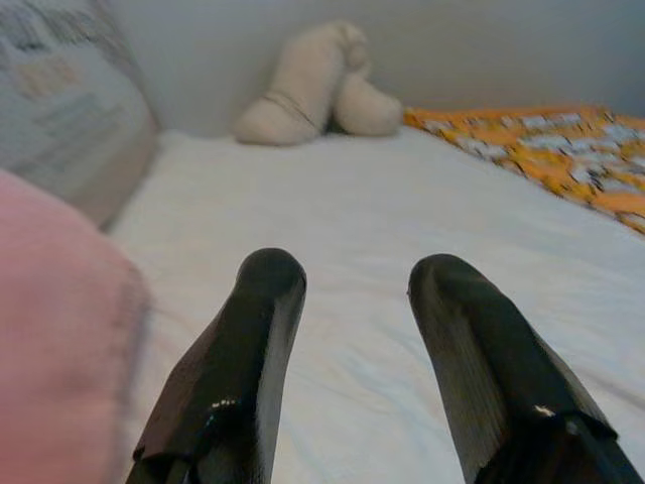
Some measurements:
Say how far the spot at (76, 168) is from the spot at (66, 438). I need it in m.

around 0.427 meters

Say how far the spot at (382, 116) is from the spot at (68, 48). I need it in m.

around 0.722 meters

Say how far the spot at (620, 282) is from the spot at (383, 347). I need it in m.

around 0.335 meters

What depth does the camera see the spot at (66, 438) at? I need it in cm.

around 23.1 centimeters

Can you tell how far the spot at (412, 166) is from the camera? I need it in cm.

around 90.3 centimeters

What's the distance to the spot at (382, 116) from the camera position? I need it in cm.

around 110.2 centimeters

